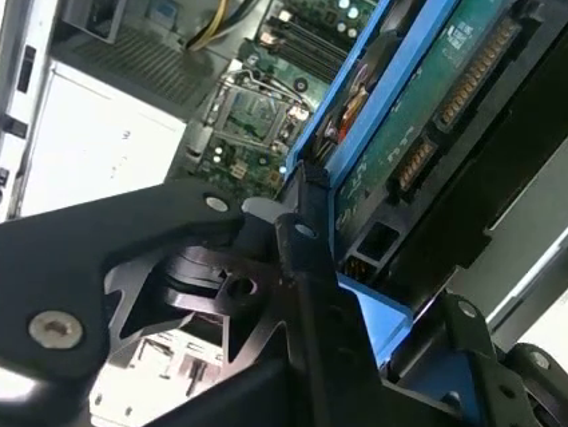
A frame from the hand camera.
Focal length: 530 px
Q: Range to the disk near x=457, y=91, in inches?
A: 4.4 inches
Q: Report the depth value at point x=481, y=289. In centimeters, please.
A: 39.0 centimeters
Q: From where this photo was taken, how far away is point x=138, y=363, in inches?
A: 24.2 inches
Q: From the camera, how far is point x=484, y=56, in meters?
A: 0.107 meters
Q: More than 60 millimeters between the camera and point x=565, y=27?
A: yes
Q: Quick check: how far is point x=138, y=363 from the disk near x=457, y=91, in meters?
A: 0.578 meters
